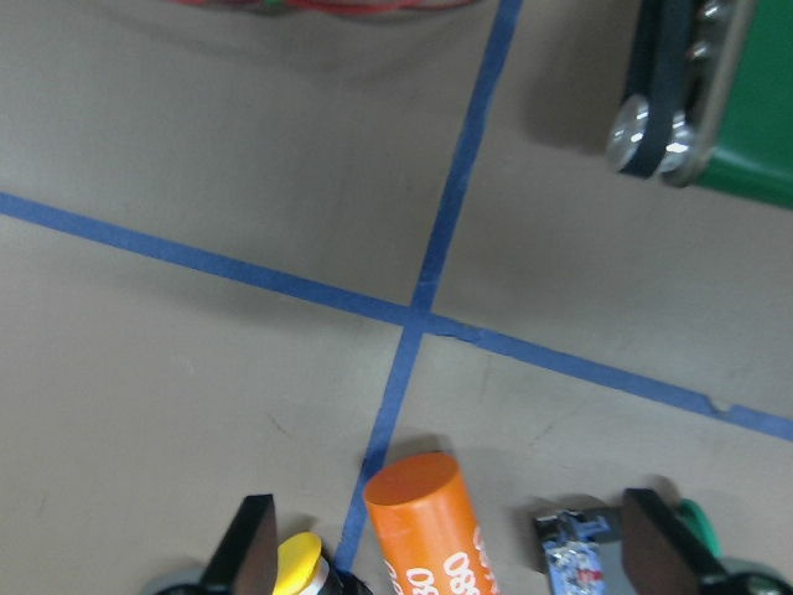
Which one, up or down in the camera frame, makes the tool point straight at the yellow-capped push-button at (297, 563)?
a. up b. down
b.
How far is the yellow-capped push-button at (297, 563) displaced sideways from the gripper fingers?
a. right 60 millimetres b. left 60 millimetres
b.
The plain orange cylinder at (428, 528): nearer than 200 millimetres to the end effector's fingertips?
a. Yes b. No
a.
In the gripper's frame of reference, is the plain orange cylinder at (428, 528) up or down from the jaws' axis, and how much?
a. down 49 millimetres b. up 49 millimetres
a.
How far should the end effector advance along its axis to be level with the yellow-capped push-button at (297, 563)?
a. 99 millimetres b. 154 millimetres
a.
